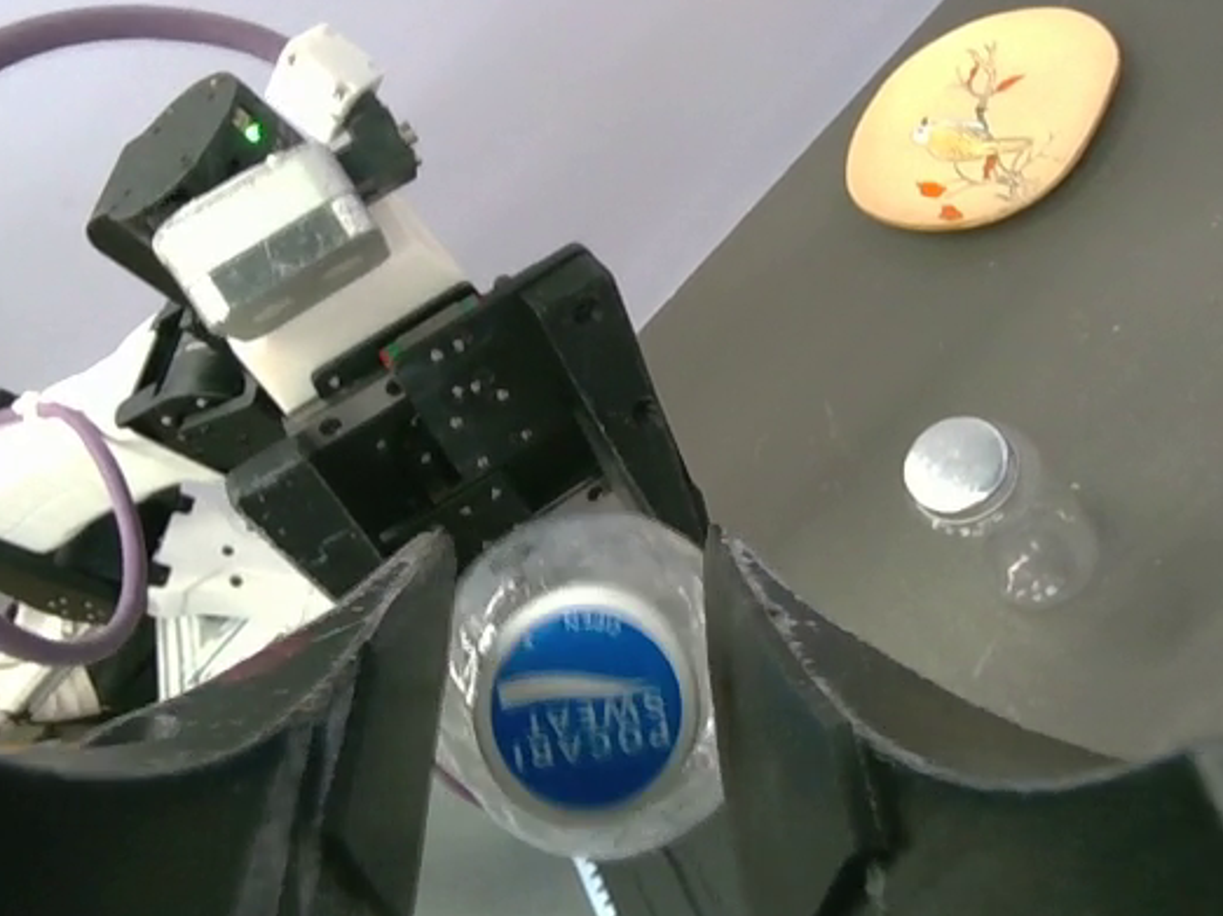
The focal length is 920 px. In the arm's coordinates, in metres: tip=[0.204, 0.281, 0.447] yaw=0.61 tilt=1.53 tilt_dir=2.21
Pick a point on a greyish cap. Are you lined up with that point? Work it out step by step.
Greyish cap: at (961, 469)
Spot straight below the gripper: (1164, 904)
Offset right in the image ≈ -0.006 m
Offset up in the image ≈ 0.177 m
Image right, in the arm's axes = (cos(yaw), sin(yaw)) = (cos(0.61), sin(0.61)) = (0.820, 0.573)
Image up, in the arm's axes = (-sin(yaw), cos(yaw)) = (-0.573, 0.820)
Move = offset right · image right + offset up · image up = -0.006 · (0.820, 0.573) + 0.177 · (-0.573, 0.820) = (-0.106, 0.142) m
Target = tip + move = (0.204, 0.281) + (-0.106, 0.142) = (0.098, 0.423) m
Length of the move = √((-0.106)² + 0.142²) = 0.177 m
Lined up (within 0.02 m)? 0.177 ≥ 0.02, so no
